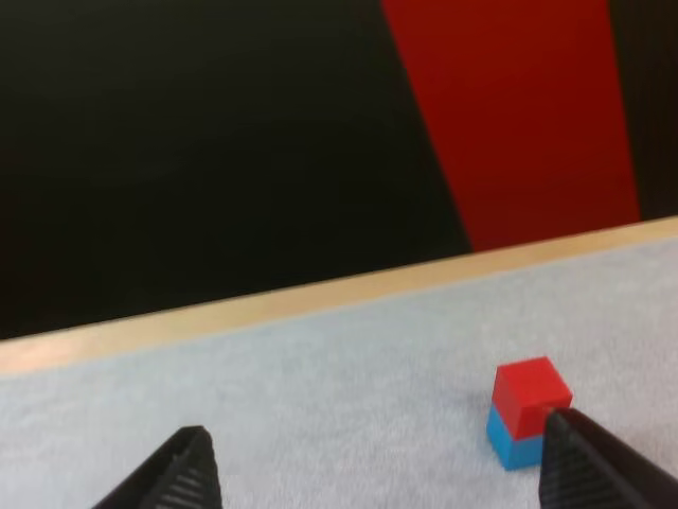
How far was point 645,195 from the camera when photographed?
113.1cm

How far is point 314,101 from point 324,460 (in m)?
0.531

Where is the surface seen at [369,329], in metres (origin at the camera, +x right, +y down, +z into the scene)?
(0.016, 0.061, 0.625)

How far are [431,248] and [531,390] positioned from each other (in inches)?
25.65

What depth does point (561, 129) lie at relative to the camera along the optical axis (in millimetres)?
1006

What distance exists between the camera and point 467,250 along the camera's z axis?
3.682 feet

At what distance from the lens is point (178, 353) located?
0.610 meters

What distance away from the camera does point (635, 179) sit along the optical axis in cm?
110.4

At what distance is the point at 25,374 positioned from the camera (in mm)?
598

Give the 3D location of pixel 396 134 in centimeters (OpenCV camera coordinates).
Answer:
(6.4, -19.3, 94.5)

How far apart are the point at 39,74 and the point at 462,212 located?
64.2 cm

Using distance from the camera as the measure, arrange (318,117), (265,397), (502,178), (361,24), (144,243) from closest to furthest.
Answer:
1. (265,397)
2. (361,24)
3. (318,117)
4. (144,243)
5. (502,178)

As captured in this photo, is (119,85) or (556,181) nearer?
(119,85)

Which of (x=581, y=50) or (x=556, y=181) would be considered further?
(x=556, y=181)

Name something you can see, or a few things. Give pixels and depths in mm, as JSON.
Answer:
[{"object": "red cube", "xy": [532, 391], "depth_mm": 460}, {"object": "blue cube", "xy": [514, 446], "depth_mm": 479}]

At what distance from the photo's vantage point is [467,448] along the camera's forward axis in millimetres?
517

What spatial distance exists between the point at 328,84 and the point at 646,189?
0.605 m

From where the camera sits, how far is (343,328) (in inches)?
24.71
